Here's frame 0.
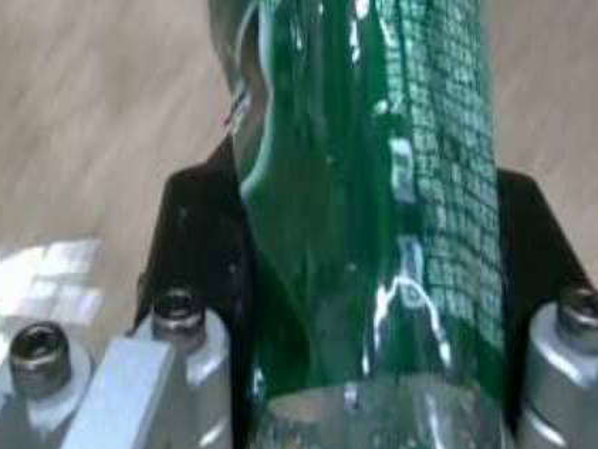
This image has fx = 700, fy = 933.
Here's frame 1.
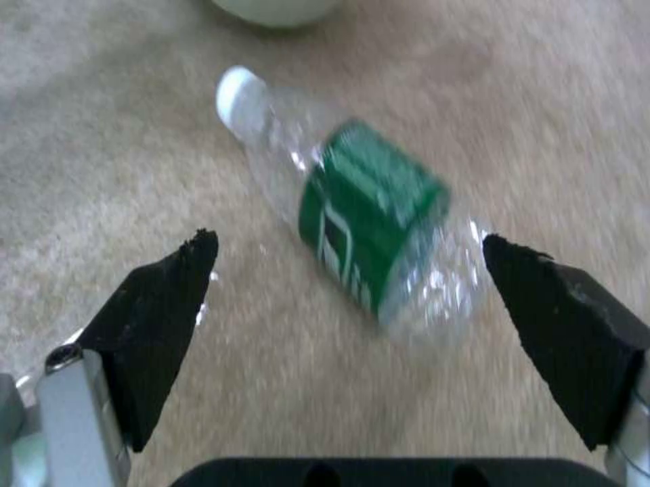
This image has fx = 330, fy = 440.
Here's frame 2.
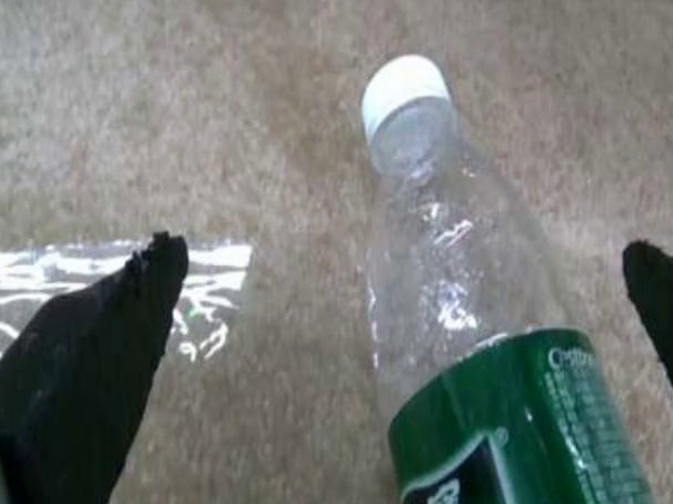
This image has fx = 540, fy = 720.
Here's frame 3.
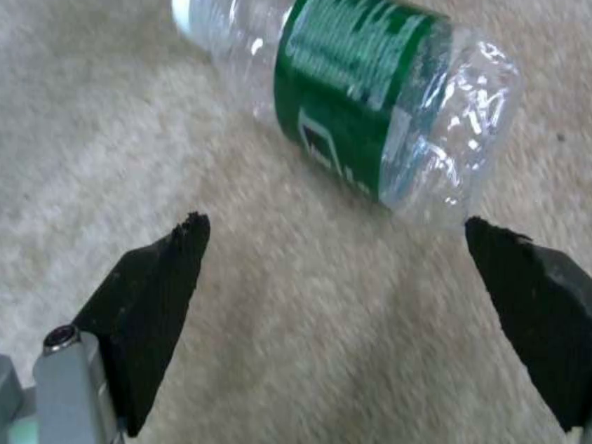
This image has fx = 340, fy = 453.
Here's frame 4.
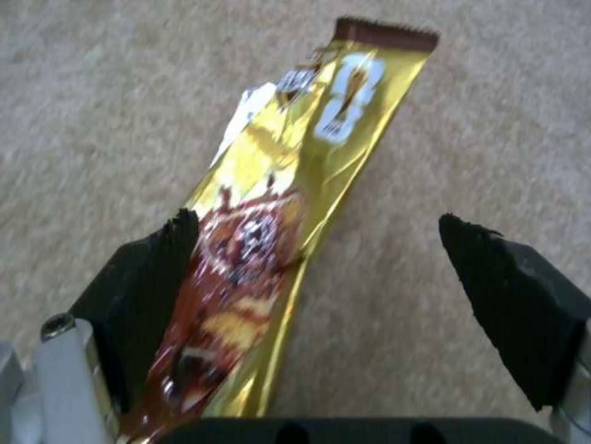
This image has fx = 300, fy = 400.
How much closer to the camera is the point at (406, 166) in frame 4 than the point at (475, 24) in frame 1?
18.3 cm
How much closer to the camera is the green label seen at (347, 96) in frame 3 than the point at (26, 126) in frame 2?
7.7 cm
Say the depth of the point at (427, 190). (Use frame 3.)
12.8 cm
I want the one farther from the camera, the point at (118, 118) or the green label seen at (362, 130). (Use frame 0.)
The point at (118, 118)
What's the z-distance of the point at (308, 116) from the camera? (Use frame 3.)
14.6 cm
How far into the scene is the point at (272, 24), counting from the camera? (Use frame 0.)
10.5 cm
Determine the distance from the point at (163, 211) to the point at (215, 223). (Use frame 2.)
1.9 cm
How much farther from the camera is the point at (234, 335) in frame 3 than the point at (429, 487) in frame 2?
2.3 cm
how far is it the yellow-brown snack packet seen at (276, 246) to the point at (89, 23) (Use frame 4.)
16.1 cm
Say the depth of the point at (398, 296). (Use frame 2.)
14.8 cm
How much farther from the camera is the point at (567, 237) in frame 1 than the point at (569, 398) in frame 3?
15.1 cm
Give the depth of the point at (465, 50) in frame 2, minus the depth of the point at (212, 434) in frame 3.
12.9 cm
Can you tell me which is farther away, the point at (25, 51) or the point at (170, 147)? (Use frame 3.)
The point at (25, 51)
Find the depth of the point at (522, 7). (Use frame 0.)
30.6 cm
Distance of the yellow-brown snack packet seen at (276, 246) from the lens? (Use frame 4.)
12.4 cm
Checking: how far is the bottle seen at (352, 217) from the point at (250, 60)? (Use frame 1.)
18.1 cm
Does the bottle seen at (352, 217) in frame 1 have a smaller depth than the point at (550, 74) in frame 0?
Yes
